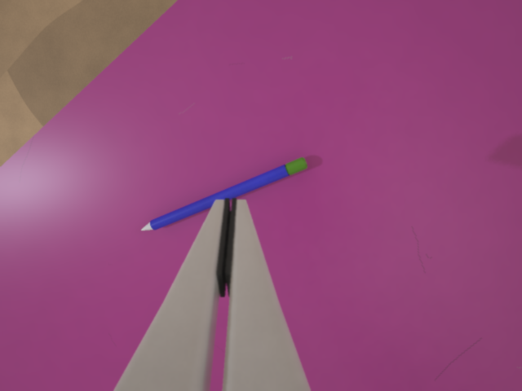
How far is the pen @ (228, 192) from the end of the gripper fingers? Roughly is fine.
0.08 m
How far is pixel (520, 109) from the end of the gripper fingers? Roughly is fine.
0.16 m
How far is pixel (83, 300) from the end of the gripper fingers? Roughly is fine.
0.20 m
How far is pixel (66, 249) from the end of the gripper fingers? Roughly is fine.
0.19 m
